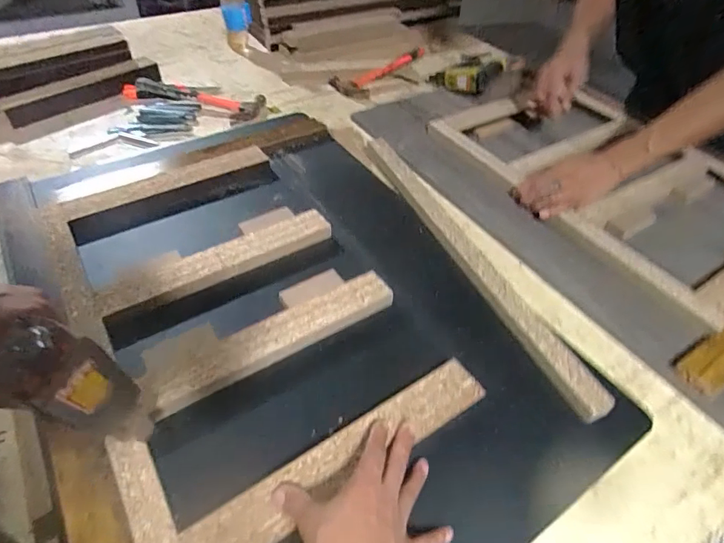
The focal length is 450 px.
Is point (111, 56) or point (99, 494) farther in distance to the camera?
point (111, 56)

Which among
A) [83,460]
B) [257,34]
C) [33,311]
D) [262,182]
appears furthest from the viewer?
[257,34]

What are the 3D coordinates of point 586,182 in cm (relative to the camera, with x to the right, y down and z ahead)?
(36.5, -14.4, 73.6)

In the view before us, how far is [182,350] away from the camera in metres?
0.500

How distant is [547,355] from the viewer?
0.520 meters

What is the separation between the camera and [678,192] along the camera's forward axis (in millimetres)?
780

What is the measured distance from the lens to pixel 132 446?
0.420 metres

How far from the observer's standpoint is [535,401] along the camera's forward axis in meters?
0.501

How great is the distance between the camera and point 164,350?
1.637 feet

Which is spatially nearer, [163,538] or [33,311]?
[33,311]

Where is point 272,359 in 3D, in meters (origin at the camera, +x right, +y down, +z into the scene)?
(-0.100, 0.099, 0.509)

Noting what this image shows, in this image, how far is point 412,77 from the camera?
1109mm

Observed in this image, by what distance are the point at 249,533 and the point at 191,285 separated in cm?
30.6

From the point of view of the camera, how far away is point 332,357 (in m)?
0.537

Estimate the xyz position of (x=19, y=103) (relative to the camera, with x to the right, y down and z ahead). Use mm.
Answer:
(-660, -324, 870)

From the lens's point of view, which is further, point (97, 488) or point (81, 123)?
point (81, 123)

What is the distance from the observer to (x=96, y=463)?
42.1 centimetres

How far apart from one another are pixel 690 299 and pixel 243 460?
23.20 inches

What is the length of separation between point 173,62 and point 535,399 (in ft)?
3.733

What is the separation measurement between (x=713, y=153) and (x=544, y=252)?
0.470m

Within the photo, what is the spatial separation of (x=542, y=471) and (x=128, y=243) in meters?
0.593

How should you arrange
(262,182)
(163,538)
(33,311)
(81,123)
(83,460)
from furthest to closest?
(81,123), (262,182), (83,460), (163,538), (33,311)

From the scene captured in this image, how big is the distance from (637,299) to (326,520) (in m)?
0.522
